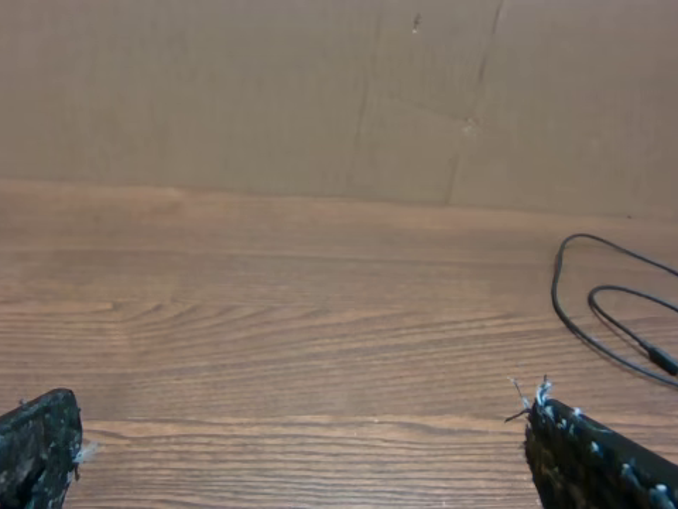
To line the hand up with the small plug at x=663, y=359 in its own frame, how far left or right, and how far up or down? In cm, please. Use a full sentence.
In the gripper's frame, pointing the fingers straight at the small plug at x=663, y=359 calls for a shift of 30.6 centimetres right and 18.3 centimetres down.
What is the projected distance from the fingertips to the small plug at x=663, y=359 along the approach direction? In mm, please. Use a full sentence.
The forward distance from the fingertips along the approach axis to the small plug at x=663, y=359 is 244 millimetres.
